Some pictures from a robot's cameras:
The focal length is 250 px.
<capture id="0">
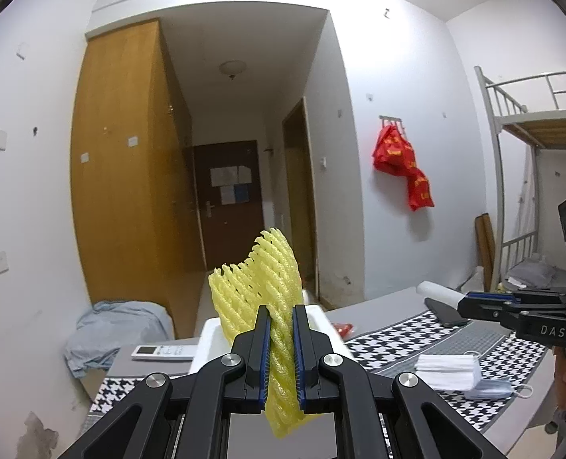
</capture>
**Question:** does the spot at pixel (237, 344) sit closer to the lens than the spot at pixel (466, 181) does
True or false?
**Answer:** true

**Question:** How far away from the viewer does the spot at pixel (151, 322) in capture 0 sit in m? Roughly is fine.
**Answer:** 1.1 m

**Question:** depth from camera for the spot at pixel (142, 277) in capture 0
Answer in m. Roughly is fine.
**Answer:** 1.3 m

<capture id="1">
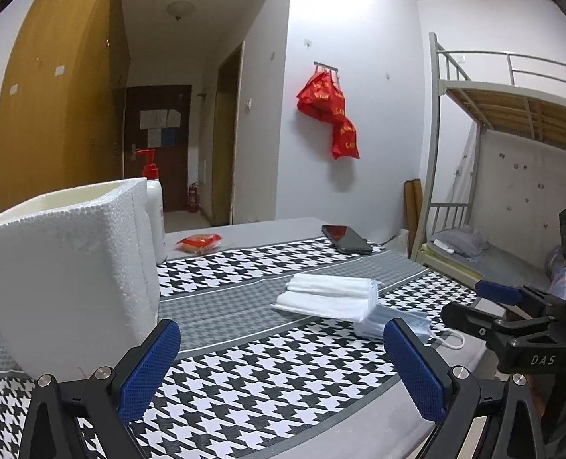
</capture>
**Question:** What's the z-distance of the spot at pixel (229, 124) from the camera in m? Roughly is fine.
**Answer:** 2.6 m

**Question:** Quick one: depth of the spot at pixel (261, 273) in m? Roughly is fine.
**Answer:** 0.4 m

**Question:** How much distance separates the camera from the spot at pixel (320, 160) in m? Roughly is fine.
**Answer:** 1.6 m

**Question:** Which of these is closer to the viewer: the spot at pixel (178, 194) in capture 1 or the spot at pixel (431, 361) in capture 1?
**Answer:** the spot at pixel (431, 361) in capture 1

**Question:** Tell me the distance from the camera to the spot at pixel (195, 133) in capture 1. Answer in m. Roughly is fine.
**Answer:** 3.5 m

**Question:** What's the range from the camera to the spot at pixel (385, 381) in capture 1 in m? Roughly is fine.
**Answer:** 0.2 m

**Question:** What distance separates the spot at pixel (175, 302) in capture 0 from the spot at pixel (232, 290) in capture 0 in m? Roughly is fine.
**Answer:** 1.6 m

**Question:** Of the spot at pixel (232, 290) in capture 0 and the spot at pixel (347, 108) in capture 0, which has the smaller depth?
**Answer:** the spot at pixel (232, 290) in capture 0

